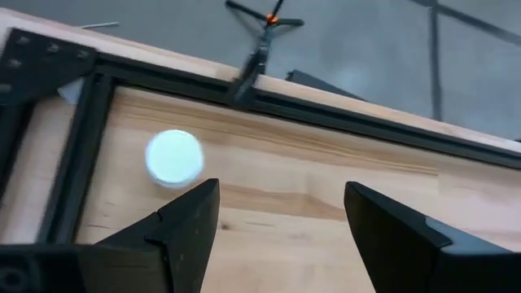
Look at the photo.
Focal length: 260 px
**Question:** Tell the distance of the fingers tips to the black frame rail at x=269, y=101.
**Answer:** 169 mm away.

